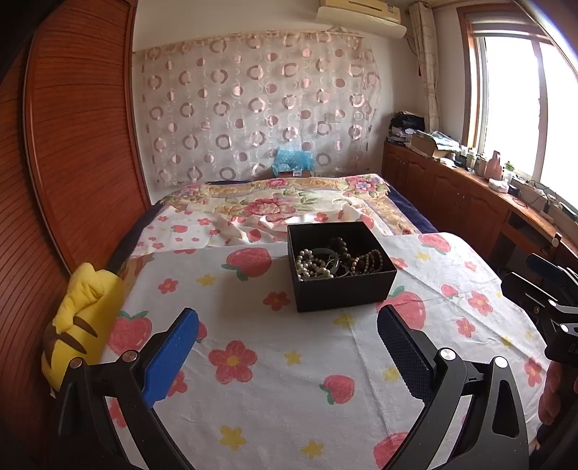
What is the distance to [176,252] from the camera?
386mm

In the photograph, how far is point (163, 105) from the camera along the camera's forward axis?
4.911 feet

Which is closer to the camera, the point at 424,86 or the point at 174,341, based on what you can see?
the point at 174,341

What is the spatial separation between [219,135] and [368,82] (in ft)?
5.00

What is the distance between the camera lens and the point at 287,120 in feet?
5.98

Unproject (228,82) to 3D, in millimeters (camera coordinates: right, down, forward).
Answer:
(-526, -1434, 1517)

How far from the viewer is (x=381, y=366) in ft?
0.68

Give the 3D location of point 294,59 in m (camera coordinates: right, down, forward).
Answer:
(0.049, -1.664, 1.464)

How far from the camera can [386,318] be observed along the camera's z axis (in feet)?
0.33

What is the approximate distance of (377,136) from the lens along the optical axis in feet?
6.42

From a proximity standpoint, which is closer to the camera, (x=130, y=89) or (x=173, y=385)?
(x=173, y=385)

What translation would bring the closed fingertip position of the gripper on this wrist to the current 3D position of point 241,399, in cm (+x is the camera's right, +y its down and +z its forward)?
(-4.7, 11.9, 5.2)

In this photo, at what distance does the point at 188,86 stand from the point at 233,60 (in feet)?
1.51

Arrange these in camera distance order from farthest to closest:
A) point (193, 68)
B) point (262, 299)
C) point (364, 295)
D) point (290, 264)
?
point (193, 68) → point (290, 264) → point (262, 299) → point (364, 295)

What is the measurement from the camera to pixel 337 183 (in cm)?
139.4

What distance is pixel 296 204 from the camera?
1.19 meters

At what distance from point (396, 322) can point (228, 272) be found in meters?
0.29

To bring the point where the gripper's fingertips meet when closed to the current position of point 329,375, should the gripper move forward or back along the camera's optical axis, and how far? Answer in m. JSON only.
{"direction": "forward", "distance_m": 0.074}

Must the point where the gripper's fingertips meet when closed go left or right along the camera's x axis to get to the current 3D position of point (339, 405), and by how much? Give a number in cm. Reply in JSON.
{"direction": "right", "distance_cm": 5.0}

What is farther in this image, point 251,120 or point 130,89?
point 251,120

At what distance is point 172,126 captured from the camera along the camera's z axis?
1.64 metres

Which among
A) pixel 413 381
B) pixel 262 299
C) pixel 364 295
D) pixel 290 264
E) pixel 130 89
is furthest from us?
pixel 130 89

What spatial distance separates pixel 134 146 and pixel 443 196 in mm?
2056

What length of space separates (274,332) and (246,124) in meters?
1.98

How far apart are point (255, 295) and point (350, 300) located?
0.429 ft

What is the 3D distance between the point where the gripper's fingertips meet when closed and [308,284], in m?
0.12

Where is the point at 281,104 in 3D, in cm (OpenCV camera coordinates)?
(-6.5, -128.1, 172.2)
